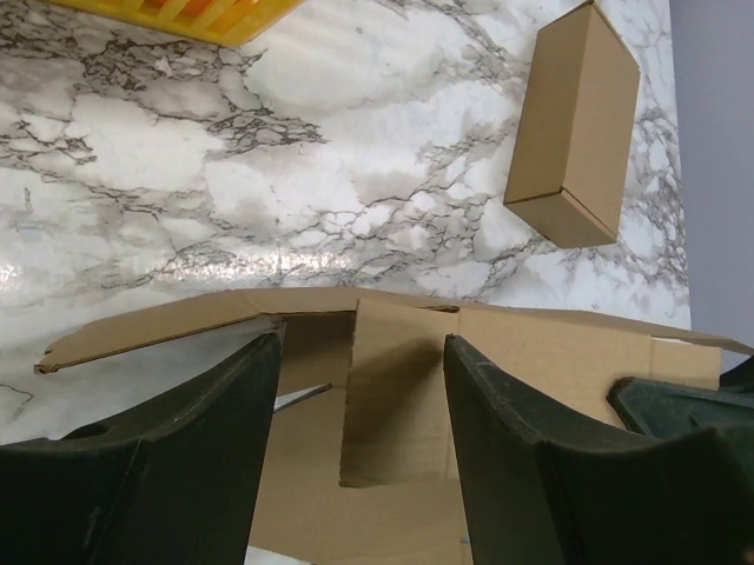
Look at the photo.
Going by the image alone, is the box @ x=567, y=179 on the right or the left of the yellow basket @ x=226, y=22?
right
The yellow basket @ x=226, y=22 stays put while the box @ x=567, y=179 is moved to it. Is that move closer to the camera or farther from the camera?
closer
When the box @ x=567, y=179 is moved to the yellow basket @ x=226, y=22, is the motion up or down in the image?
up
